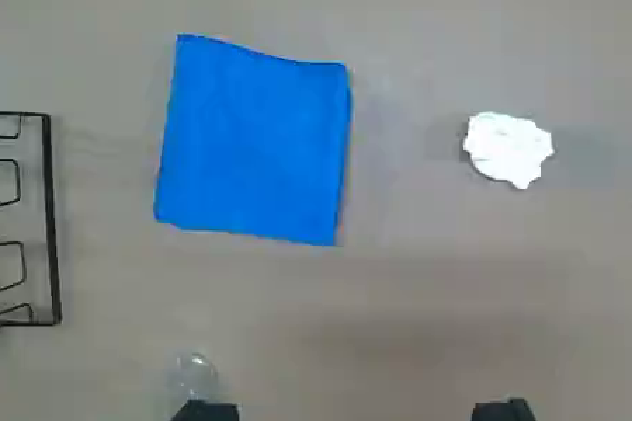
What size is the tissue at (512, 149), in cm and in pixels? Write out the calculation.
Physical span ≈ 8.4 cm
Edges: (465, 132), (543, 161)
Apparent span = sqrt((543 - 465)^2 + (161 - 132)^2) = 83 px
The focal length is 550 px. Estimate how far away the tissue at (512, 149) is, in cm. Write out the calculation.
Depth = focal length * physical span / apparent span = 550 * 8.4 / 83 = 55.7 cm
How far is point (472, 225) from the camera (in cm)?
57.9
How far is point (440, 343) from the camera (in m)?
0.598
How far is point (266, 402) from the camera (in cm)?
60.6
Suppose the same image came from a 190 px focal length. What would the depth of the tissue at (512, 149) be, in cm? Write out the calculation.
Depth = focal length * physical span / apparent span = 190 * 8.4 / 83 = 19.2 cm
